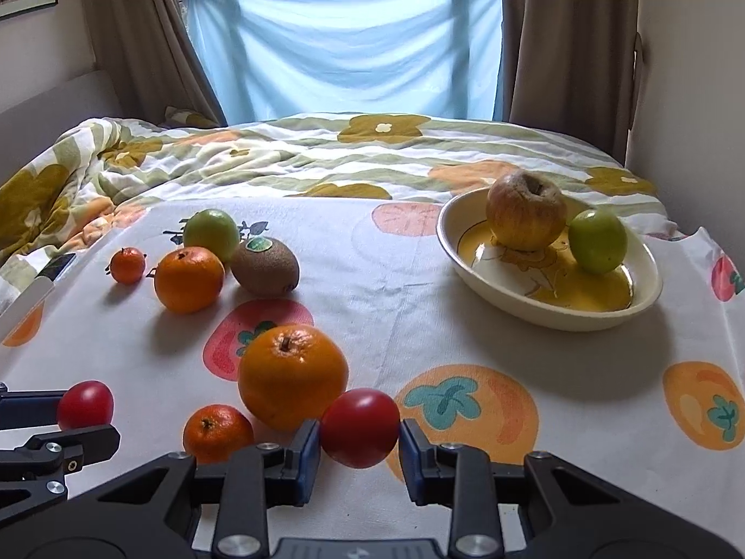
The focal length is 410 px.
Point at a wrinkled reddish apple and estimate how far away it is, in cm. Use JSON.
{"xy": [527, 210], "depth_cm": 29.0}
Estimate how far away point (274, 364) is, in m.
0.203
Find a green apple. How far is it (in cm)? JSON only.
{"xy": [596, 232], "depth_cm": 28.2}
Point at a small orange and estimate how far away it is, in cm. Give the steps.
Pixel: (291, 369)
Edges: (252, 413), (328, 336)
Size in the image = √((328 − 252)² + (413 − 336)²) = 108 px
Actual size ≈ 5.8 cm
Depth = focal length × actual size ÷ size in the image = 410 × 5.8 ÷ 108 = 22.0 cm
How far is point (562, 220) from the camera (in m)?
0.296
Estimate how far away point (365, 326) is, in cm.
28.5
